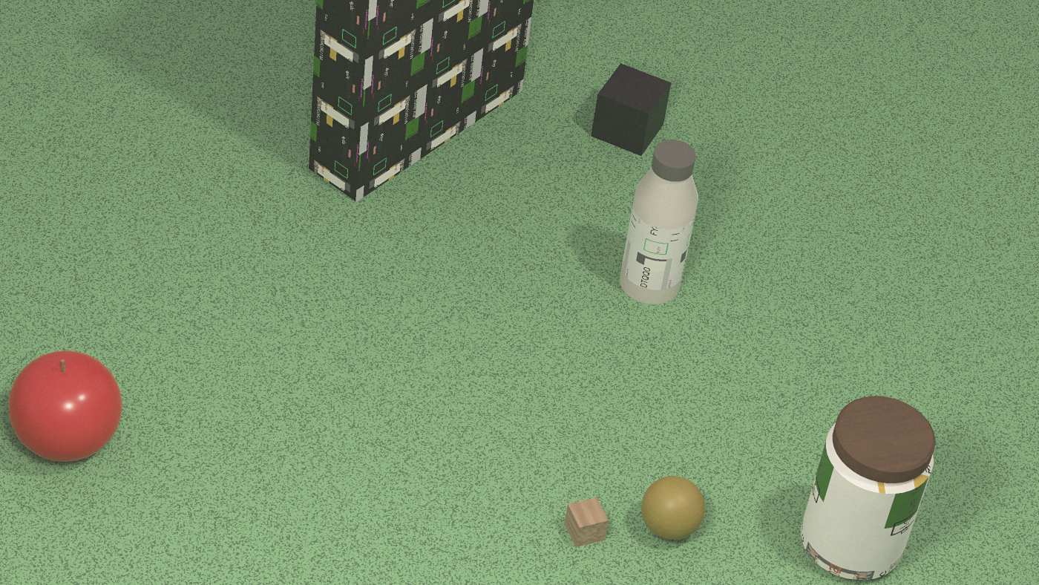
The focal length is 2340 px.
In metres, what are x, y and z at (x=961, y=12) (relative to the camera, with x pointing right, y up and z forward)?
(0.381, 0.241, 2.019)

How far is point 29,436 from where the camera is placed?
5.038 ft

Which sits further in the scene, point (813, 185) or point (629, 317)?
point (813, 185)

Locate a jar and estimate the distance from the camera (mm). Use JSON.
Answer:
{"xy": [868, 488], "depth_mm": 1498}

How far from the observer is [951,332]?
5.718 ft

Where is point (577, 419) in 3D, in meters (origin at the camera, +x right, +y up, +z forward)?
(0.041, -0.089, 1.645)

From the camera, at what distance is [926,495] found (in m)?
1.628

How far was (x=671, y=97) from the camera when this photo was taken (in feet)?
6.238

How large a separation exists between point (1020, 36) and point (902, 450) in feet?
2.060

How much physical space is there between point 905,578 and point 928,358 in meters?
0.211

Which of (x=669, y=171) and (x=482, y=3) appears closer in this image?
(x=669, y=171)

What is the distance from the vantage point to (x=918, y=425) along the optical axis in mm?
1514

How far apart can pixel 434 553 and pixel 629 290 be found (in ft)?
0.945

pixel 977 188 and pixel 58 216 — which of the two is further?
pixel 977 188

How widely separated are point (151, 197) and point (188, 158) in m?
0.051

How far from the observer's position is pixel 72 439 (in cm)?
153.3

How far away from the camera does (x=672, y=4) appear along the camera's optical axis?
1.987 m

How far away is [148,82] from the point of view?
1.852m
